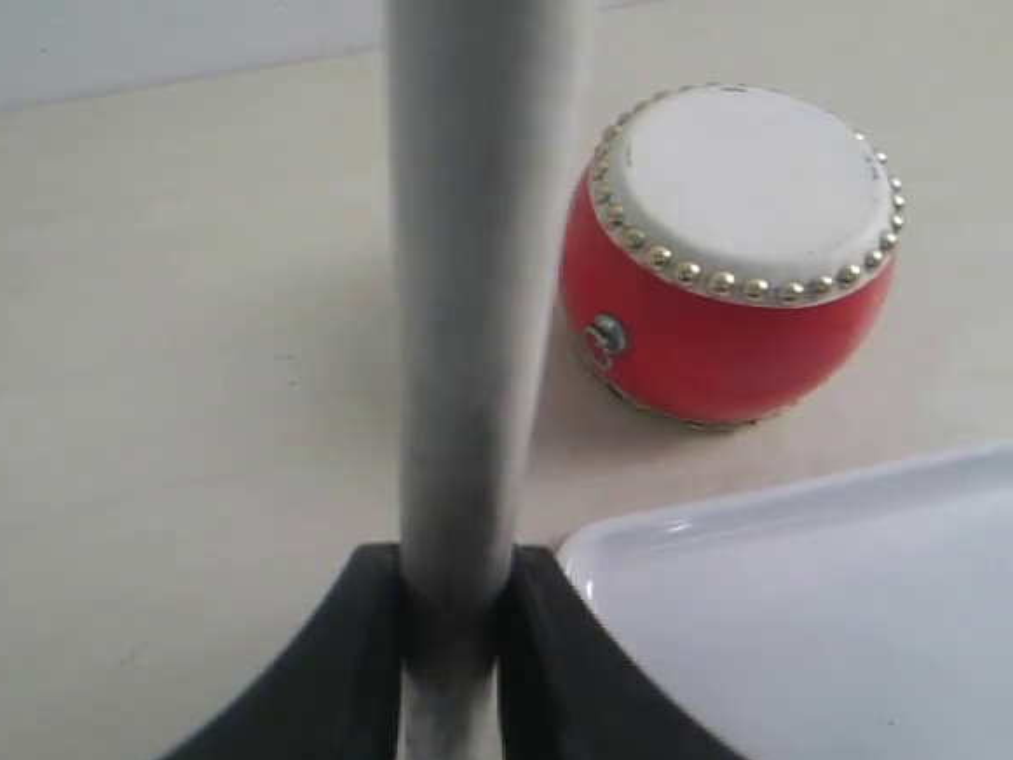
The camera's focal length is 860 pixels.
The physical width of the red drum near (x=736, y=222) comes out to 0.135 m.
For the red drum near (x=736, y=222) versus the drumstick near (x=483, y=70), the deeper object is the red drum.
